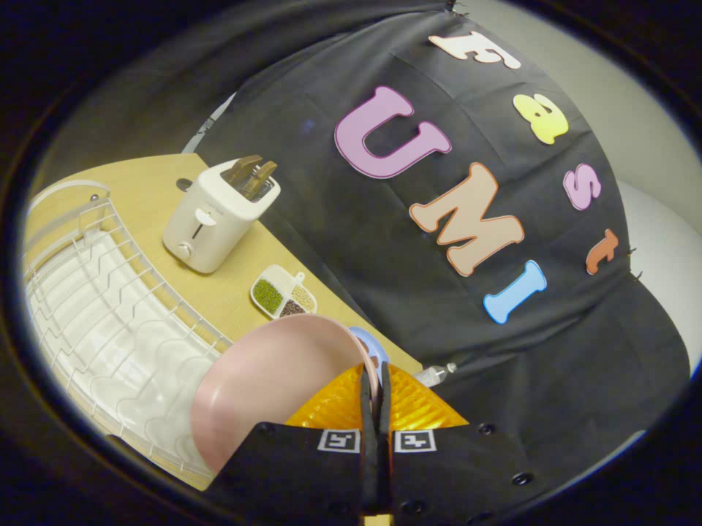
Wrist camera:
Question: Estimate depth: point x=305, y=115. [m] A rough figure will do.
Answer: 0.60 m.

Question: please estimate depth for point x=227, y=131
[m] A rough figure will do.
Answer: 0.63 m.

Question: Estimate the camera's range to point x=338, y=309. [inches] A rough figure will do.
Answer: 26 in.

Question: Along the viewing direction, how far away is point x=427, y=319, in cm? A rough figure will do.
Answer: 85 cm.

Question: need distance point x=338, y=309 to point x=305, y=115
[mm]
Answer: 693 mm.

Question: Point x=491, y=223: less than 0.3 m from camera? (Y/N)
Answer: N.

